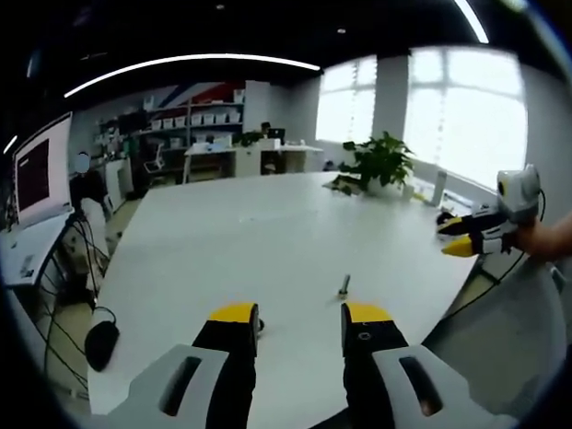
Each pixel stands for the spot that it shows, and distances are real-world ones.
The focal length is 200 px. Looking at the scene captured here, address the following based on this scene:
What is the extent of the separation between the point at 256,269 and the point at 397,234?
49.5 centimetres

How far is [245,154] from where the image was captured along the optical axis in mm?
2942

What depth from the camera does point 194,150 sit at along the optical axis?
2.824 m

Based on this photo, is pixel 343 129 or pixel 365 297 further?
pixel 343 129

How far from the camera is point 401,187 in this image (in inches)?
48.53

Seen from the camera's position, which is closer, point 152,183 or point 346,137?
point 346,137

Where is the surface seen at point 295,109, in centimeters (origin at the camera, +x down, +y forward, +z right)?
(-298.4, 495.1, 22.9)

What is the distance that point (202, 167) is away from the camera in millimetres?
4414

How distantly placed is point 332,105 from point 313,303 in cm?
419.7

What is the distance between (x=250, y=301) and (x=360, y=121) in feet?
11.497

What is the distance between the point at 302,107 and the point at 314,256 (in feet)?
16.745

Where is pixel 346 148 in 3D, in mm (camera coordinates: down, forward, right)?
(-359, 982, 327)

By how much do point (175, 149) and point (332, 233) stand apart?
5.236 meters

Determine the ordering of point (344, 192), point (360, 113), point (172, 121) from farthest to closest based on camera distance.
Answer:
point (172, 121), point (360, 113), point (344, 192)

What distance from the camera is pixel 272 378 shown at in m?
0.203

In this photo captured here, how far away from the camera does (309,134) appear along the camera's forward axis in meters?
4.553

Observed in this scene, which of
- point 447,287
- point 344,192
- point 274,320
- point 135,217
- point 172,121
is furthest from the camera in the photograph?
point 172,121

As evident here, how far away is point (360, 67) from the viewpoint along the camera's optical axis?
2663mm

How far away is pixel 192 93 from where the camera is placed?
4.218 m

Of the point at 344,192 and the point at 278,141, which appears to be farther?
the point at 278,141

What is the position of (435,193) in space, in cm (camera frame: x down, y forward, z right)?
(-13.2, 92.8, 90.2)

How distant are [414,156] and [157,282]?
9.489ft

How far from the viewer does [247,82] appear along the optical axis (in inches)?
180.45
